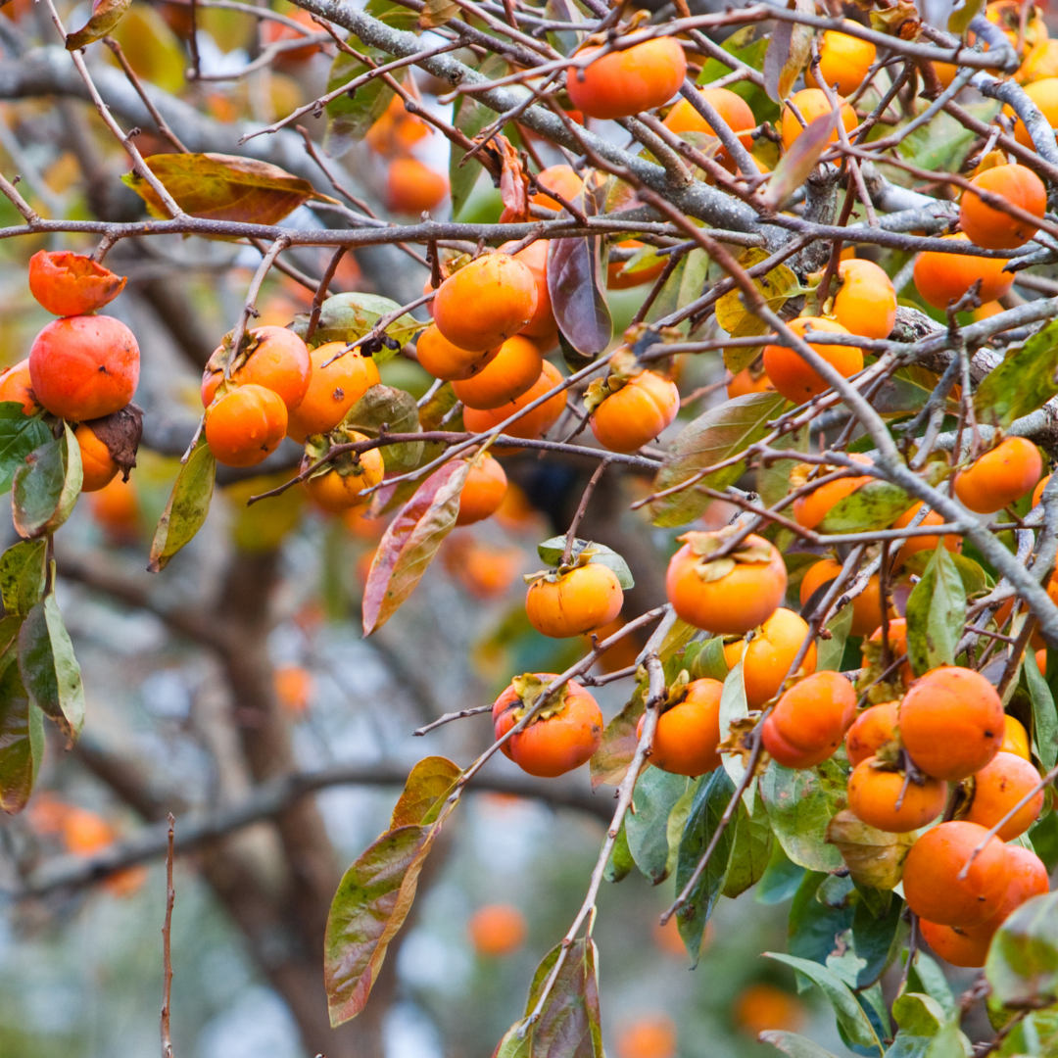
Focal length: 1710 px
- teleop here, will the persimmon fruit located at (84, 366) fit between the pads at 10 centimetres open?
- Yes
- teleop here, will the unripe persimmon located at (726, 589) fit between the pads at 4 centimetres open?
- No
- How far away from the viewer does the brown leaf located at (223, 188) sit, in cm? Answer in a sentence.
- The brown leaf located at (223, 188) sits 104 centimetres from the camera.
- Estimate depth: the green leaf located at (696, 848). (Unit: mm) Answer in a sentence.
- The depth of the green leaf located at (696, 848) is 983 millimetres.
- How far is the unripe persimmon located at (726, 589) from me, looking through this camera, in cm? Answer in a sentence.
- From the lens, the unripe persimmon located at (726, 589) is about 79 centimetres away.
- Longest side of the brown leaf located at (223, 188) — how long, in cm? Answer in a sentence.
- Based on the photo, the length of the brown leaf located at (223, 188) is estimated at 13 centimetres.
